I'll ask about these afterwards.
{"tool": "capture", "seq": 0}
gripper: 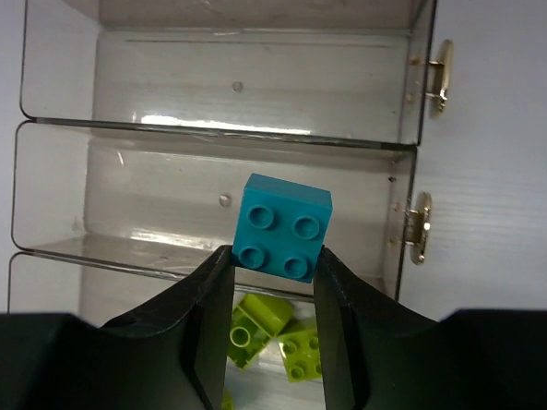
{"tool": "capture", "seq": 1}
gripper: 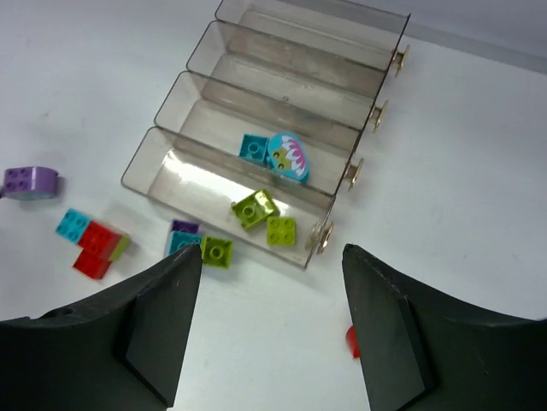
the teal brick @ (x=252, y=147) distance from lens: 415 mm
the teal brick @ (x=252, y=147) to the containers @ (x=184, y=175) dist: 96 mm
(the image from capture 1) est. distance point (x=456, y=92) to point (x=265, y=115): 247 mm
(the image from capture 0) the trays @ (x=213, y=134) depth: 193 mm
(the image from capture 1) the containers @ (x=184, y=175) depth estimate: 433 mm
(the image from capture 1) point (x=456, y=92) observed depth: 430 mm
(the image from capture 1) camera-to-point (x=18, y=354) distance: 49 mm
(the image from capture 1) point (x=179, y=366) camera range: 118 mm
